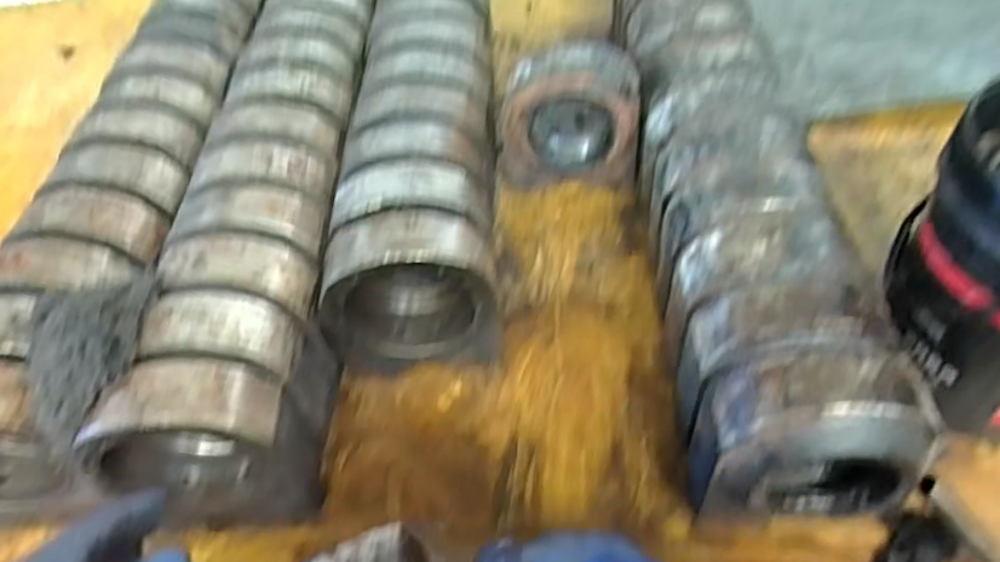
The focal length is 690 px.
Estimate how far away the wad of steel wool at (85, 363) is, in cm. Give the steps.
Endpoints: (123, 282), (63, 460)
Real size ~ 21.1 cm
Size in pixels = sqrt((123 - 63)**2 + (460 - 282)**2) = 188 px
Depth = focal length * real size / size in pixels = 690 * 21.1 / 188 = 77.4 cm
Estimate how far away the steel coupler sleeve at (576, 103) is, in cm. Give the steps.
Endpoints: (570, 41), (570, 178)
Real size ~ 23.0 cm
Size in pixels = 178 - 41 = 137 px
Depth = focal length * real size / size in pixels = 690 * 23.0 / 137 = 115.8 cm
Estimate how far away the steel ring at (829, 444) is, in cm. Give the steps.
Endpoints: (691, 431), (939, 430)
Real size ~ 26.6 cm
Size in pixels = sqrt((939 - 691)**2 + (431 - 430)**2) = 248 px
Depth = focal length * real size / size in pixels = 690 * 26.6 / 248 = 74.0 cm
